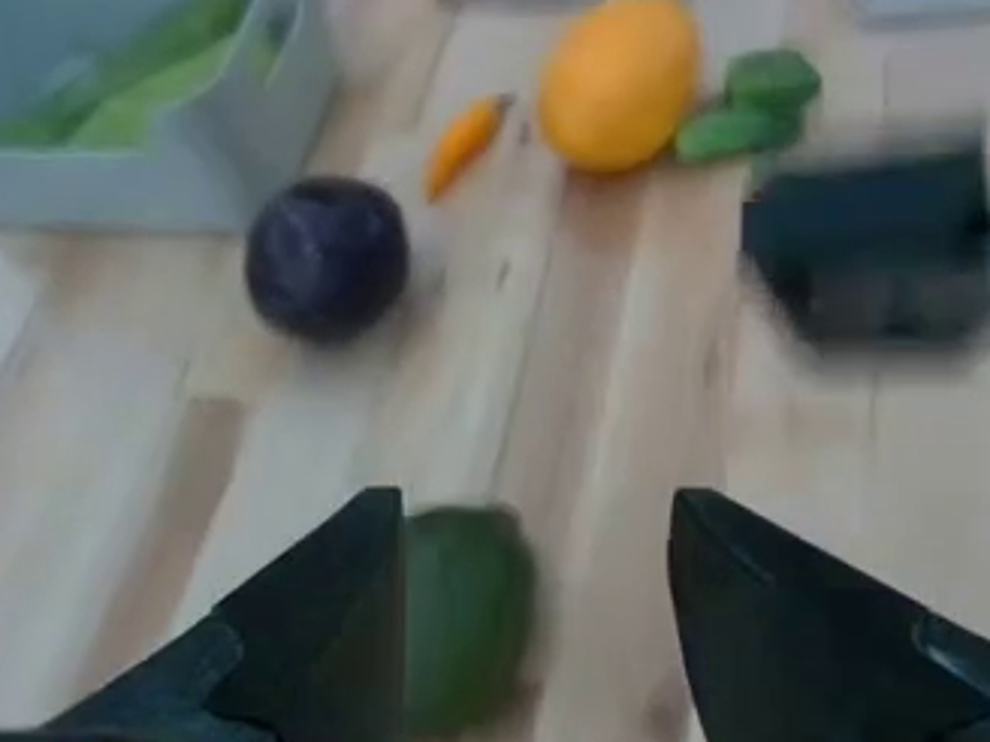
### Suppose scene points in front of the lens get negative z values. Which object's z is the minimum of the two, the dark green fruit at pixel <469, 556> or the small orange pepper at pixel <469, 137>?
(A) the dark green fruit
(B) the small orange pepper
(B)

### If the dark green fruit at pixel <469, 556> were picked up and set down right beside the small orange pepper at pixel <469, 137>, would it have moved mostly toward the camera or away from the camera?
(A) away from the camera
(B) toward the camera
(A)

